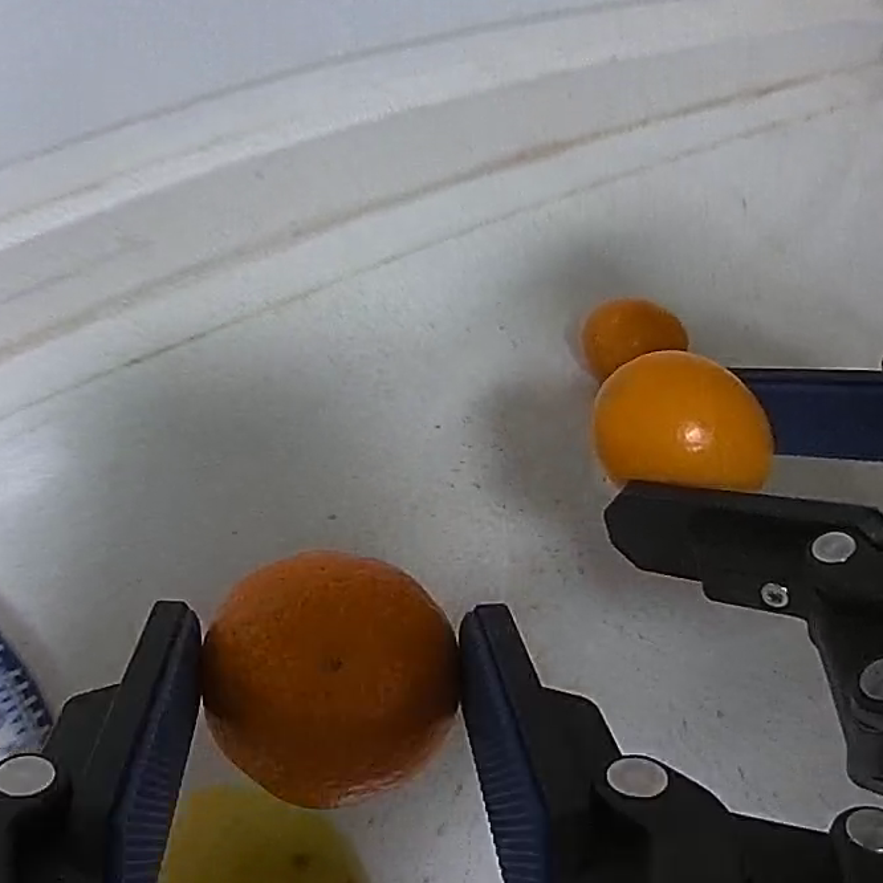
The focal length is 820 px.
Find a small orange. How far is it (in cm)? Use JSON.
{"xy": [326, 668], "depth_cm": 11.0}
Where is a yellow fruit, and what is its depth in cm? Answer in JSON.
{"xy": [680, 418], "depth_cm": 14.5}
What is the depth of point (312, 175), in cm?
29.0
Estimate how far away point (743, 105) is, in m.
0.39
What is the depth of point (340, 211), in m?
0.31
